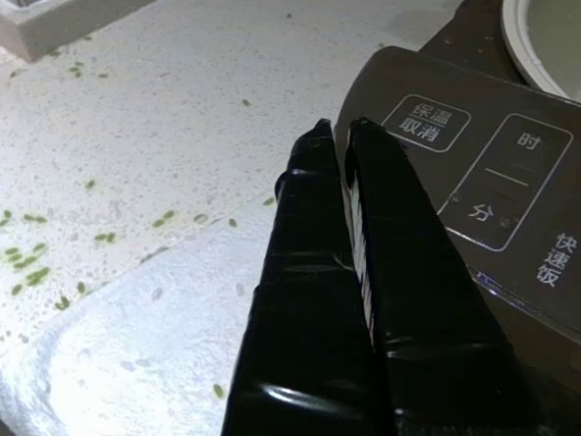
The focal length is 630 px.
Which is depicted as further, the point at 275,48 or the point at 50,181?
the point at 275,48

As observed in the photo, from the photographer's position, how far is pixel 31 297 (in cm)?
39.2

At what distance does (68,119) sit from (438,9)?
1.169 feet

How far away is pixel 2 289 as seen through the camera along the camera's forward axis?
39.8cm

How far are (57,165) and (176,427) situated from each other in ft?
0.762

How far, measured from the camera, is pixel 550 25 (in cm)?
31.7

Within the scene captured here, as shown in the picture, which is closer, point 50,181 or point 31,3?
point 50,181

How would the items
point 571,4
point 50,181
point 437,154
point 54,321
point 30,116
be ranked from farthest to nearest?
point 30,116
point 50,181
point 54,321
point 571,4
point 437,154

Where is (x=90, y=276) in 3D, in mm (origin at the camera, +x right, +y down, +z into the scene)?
(-123, 36, 400)

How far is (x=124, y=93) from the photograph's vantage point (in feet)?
1.735

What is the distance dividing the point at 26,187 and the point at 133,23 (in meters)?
0.225

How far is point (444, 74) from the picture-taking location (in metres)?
0.197

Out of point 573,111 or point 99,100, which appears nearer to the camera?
point 573,111

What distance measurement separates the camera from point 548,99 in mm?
182

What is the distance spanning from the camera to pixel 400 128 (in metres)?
0.186

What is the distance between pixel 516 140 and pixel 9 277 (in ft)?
1.098

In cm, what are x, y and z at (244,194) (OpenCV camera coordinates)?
(-3.1, -1.6, 44.1)

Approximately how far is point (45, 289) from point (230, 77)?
240 millimetres

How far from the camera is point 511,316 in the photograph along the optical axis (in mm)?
151

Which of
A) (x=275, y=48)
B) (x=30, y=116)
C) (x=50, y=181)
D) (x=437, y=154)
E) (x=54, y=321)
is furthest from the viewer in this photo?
(x=275, y=48)

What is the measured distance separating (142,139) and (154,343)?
0.185m

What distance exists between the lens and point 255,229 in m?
0.412

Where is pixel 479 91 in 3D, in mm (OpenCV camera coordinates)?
(57, -38, 188)
